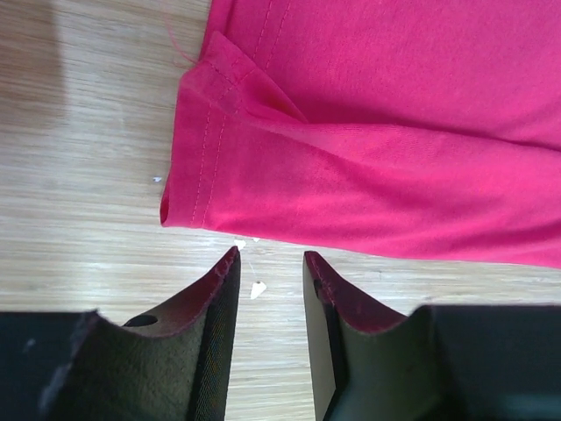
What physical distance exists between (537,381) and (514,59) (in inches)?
6.96

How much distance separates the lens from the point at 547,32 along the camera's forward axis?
153mm

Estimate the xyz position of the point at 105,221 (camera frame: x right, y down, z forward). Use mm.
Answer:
(-88, 5, 172)

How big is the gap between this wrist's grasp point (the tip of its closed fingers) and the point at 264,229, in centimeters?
3.7

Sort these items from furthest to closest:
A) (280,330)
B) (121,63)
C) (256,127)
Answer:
(280,330)
(256,127)
(121,63)

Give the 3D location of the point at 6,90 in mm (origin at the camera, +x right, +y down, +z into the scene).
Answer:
(-105, -47, 131)

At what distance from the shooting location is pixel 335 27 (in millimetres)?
138

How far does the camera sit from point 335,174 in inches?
6.81

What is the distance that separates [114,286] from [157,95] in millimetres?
117

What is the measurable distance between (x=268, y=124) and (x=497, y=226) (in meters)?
0.167

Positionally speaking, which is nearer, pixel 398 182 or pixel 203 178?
pixel 203 178

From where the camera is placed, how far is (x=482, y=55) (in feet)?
0.510

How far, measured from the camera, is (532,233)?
22.7 cm

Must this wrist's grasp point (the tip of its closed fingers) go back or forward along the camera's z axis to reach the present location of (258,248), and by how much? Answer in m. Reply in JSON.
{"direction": "forward", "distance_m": 0.053}

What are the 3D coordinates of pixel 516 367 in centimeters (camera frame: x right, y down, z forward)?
(2.1, 1.4, 3.1)

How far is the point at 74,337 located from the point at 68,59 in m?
0.134

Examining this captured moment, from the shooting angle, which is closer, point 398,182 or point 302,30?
point 302,30

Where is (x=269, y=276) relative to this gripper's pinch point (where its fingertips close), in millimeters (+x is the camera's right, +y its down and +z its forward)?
(-4, 22, 69)

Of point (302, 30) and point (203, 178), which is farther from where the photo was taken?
point (203, 178)

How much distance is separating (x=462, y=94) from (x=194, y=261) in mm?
166

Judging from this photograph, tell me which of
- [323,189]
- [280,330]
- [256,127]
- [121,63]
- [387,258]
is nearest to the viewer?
[121,63]

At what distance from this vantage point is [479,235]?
217 millimetres

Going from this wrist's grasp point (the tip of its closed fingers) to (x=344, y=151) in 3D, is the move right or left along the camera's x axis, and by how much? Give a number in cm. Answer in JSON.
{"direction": "right", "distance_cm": 3.3}

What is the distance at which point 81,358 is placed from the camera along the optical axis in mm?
32

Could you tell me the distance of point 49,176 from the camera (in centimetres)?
15.3

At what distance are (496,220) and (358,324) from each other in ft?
0.624

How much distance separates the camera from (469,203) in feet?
0.668
